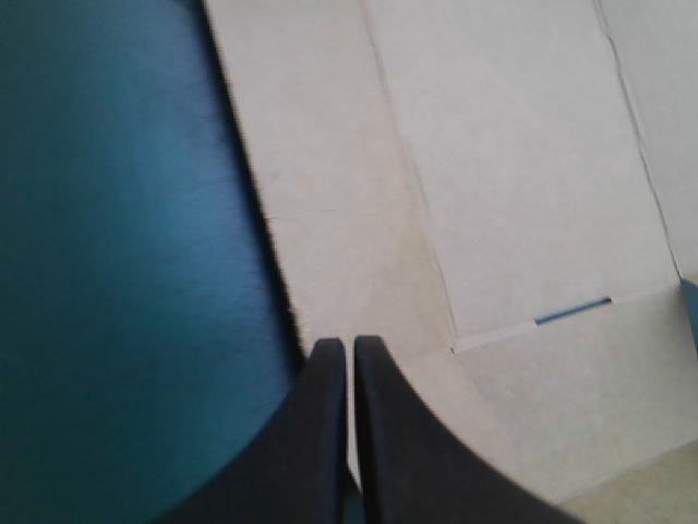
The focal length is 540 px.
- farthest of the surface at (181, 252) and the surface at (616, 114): surface at (616, 114)
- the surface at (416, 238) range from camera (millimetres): 328
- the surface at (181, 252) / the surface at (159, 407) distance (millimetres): 80
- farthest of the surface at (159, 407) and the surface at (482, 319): surface at (482, 319)
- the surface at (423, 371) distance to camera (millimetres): 317
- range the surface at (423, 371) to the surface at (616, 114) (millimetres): 232
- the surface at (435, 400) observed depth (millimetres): 317
